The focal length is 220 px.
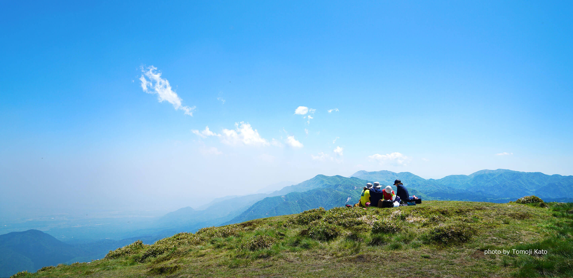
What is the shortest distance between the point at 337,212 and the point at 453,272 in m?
9.33

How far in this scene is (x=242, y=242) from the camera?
12586 millimetres

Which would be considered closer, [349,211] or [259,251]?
[259,251]

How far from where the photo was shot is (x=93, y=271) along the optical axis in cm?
1055

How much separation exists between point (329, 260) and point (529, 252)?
7.43m

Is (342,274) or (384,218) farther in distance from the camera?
(384,218)

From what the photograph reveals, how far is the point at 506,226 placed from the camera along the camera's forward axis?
11312 millimetres

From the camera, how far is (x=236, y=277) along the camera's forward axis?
28.6 feet

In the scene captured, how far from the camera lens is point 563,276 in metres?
6.27

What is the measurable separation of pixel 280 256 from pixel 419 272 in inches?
235

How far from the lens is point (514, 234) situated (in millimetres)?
10117

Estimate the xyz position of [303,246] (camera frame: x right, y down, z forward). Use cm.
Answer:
(95, 585, 1177)

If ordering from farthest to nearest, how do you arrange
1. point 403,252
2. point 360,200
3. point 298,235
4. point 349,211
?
point 360,200 → point 349,211 → point 298,235 → point 403,252

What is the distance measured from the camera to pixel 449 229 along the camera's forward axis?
10.7 metres

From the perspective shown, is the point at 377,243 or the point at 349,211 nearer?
the point at 377,243

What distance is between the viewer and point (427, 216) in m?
13.9

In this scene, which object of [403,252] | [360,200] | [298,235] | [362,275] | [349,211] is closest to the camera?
[362,275]

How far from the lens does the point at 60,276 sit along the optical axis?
957 centimetres

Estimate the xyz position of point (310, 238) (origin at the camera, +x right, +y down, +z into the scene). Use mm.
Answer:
(1403, 5815, 12664)

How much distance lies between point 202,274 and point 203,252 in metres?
3.33

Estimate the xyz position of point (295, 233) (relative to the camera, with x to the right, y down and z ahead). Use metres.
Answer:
(0.60, 6.16, 14.15)

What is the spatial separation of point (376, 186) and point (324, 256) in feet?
37.4

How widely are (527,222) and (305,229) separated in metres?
12.2
